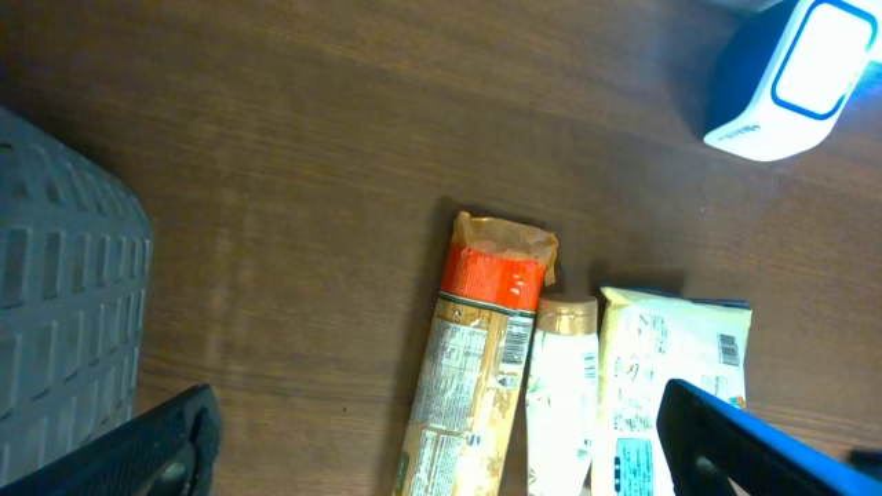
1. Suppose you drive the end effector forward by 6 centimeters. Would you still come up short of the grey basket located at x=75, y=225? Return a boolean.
True
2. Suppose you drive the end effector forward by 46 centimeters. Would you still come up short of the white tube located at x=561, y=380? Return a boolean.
False
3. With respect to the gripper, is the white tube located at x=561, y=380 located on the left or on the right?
Pretty sure it's right.
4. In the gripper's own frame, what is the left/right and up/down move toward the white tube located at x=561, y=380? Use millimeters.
The gripper should go 97 millimeters to the right and 185 millimeters down.
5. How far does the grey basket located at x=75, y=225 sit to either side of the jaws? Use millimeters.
155 millimeters to the left or so.
